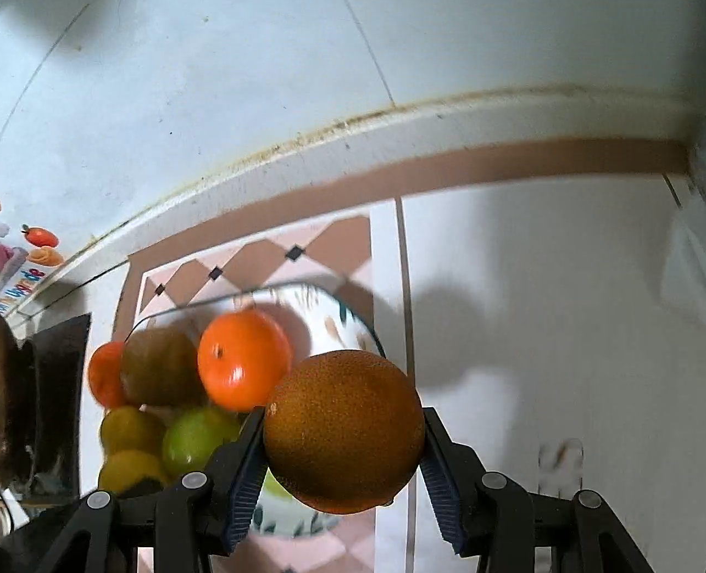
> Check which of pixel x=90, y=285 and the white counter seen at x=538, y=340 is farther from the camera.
Pixel x=90, y=285
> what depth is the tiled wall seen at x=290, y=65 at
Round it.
18 centimetres
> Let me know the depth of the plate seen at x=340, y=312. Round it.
20 centimetres
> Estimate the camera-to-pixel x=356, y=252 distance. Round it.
24 centimetres
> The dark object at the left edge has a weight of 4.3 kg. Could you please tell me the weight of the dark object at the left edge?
It is 4.3 kg.
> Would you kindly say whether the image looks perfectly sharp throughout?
No, the image looks somewhat soft and grainy in places.
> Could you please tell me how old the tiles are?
Sorry, the photo can't show that.
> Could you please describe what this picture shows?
A black gripper is holding a round orange fruit above a plate of assorted fruit on a white and brown tiled surface.
